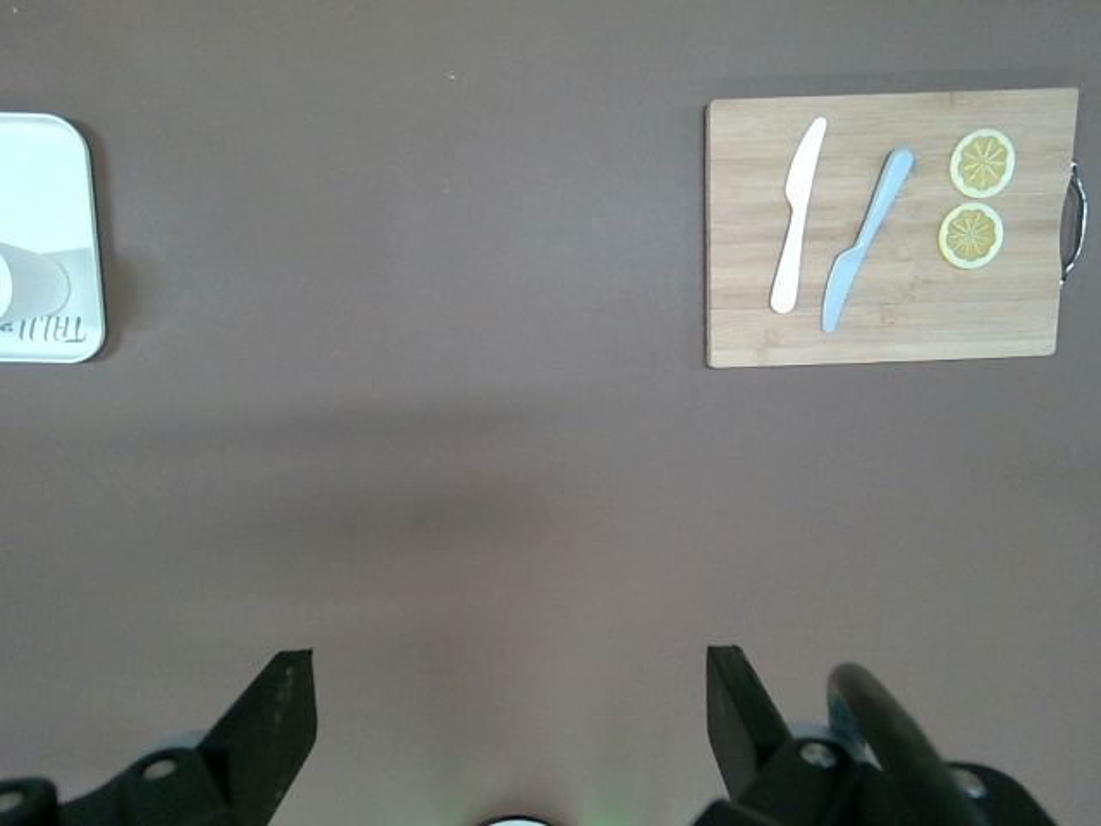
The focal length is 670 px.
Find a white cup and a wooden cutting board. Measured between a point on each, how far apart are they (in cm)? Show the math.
White cup: pixel (31, 279), depth: about 60.9 cm
Wooden cutting board: pixel (916, 308), depth: about 62.1 cm
Gap across the image: about 82.3 cm
Depth gap = 62.1 - 60.9 = 1.2 cm
Distance = sqrt(gap across the image^2 + depth gap^2) = sqrt(82.3^2 + 1.2^2) = 82.3 cm
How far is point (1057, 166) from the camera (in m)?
0.604
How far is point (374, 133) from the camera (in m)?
0.601
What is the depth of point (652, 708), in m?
0.691
